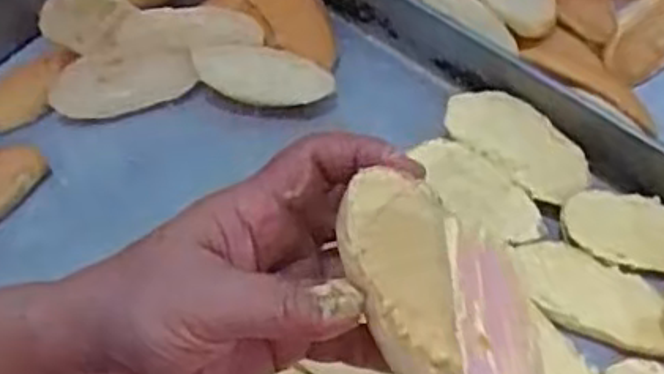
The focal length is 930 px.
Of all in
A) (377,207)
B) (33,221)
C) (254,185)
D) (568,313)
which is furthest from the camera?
(33,221)

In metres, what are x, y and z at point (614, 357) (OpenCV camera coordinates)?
(0.148, 0.089, 0.488)

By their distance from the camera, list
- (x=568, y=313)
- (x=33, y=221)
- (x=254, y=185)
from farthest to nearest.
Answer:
(x=33, y=221) → (x=568, y=313) → (x=254, y=185)

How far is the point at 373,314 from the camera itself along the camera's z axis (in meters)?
0.31

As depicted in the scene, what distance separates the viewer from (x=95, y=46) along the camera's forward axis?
574 millimetres

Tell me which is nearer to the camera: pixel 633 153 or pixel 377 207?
pixel 377 207

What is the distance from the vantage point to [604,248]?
513mm

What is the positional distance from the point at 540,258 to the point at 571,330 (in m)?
0.04

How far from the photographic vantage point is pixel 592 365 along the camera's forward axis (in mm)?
480

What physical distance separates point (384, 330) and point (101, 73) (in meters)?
0.33

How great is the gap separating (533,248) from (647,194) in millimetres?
69

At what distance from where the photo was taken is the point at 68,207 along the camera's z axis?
0.56 meters

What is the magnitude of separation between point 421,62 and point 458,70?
26 millimetres

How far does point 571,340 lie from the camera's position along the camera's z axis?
1.605 feet

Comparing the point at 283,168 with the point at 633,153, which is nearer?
the point at 283,168

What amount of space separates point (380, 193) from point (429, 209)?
0.064 ft

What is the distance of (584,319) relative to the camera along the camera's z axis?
49.2cm

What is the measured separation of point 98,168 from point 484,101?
239 mm

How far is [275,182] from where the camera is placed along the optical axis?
1.081 feet

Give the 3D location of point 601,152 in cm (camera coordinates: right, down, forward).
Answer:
(15.2, -1.9, 52.6)

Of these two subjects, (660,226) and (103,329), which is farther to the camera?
(660,226)

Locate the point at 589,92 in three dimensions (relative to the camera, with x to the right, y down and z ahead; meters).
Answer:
(0.146, -0.054, 0.532)

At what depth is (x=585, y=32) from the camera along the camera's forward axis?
1.938 feet
